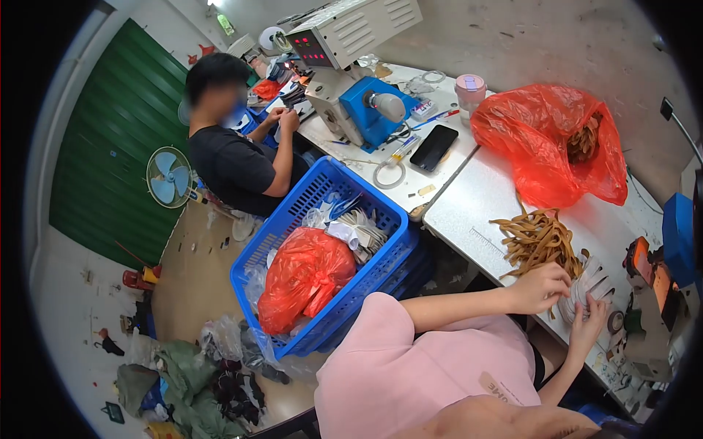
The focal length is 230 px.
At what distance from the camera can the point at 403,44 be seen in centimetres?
73.2

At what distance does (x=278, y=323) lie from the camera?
57.0 cm

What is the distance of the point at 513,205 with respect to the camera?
44.9cm

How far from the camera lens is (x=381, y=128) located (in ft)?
2.152

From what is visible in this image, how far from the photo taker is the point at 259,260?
2.677 ft

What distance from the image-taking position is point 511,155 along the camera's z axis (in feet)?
1.461

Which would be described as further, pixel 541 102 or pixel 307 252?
pixel 307 252

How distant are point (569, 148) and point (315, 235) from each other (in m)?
0.778

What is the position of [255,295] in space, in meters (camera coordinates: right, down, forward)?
(-0.419, 0.285, 0.739)

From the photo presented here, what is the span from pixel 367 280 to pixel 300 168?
586 mm

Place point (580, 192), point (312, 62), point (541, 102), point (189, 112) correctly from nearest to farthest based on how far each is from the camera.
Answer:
point (580, 192)
point (541, 102)
point (312, 62)
point (189, 112)

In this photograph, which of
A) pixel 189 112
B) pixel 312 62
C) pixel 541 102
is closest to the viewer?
pixel 541 102

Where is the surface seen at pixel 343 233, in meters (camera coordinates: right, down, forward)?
(-0.071, 0.041, 0.673)

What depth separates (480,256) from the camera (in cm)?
44.5

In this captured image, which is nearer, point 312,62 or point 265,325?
point 312,62

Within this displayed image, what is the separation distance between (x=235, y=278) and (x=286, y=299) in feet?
1.034

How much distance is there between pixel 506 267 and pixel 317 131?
0.814 metres

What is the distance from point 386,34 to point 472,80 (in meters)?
0.257

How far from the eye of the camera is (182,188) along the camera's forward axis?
1.272 meters

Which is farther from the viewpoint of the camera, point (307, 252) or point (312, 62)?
point (307, 252)

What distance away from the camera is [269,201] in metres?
0.769

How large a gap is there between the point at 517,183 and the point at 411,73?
0.670 metres

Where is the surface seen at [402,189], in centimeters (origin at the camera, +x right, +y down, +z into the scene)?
(9.1, -7.8, 58.7)
